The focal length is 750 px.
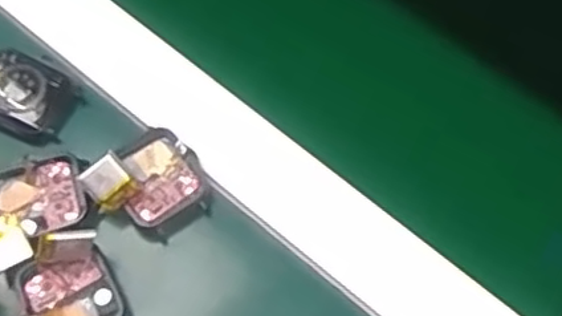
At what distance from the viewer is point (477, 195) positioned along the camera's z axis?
0.538 meters

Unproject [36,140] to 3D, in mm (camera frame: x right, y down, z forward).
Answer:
(-112, -8, 355)

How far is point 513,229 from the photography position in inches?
21.13

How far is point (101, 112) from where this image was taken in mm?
378

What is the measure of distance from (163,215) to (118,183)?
2.4 centimetres

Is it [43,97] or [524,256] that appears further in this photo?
[524,256]

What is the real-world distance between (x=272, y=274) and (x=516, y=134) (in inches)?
7.88

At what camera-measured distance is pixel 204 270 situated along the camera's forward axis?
492mm

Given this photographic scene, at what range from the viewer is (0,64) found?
0.362 meters

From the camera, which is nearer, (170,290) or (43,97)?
(43,97)

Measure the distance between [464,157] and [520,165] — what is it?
4.1cm

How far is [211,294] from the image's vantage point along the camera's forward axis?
0.497 meters

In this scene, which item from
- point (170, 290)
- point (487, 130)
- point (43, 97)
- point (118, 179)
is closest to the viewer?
point (118, 179)

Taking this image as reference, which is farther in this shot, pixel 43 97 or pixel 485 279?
pixel 485 279

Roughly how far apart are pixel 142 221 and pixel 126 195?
0.013 meters

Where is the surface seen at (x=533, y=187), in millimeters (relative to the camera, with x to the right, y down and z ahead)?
(182, 22, 533)

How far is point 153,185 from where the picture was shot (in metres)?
0.342

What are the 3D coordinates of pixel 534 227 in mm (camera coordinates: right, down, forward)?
(183, 50, 533)

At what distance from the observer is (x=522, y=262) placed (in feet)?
1.758

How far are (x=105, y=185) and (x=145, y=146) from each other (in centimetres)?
3.2

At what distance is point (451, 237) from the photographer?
541 millimetres

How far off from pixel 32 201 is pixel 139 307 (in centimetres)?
15.5

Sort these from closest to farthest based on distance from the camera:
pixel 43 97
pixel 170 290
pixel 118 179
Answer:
pixel 118 179 < pixel 43 97 < pixel 170 290
